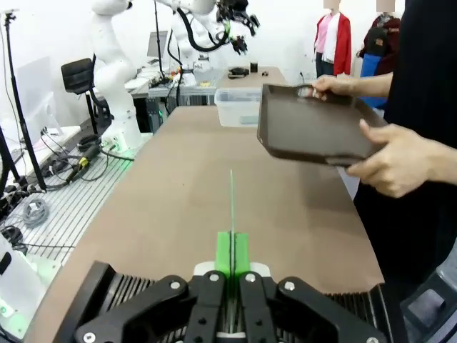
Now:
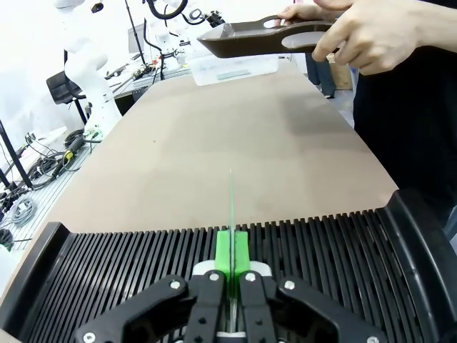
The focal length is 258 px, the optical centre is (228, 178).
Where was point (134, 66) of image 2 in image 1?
[150, 72]
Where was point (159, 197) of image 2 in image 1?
[192, 250]
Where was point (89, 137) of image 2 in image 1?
[106, 149]
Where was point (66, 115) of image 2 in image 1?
[73, 104]
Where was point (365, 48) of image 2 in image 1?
[386, 183]
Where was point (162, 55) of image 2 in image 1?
[182, 69]
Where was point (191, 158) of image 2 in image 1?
[219, 215]
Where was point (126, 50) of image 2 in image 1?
[145, 53]
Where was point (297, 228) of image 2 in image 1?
hidden
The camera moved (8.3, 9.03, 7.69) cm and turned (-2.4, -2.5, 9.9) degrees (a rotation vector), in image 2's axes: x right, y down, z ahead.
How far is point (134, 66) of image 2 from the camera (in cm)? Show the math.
Match in image 1: (150, 72)
Lens distortion: too large to triangulate
Depth by eye ≈ 229.3 cm
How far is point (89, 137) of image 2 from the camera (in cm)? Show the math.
Match in image 1: (106, 149)
Lens distortion: too large to triangulate
Depth by eye ≈ 96.0 cm
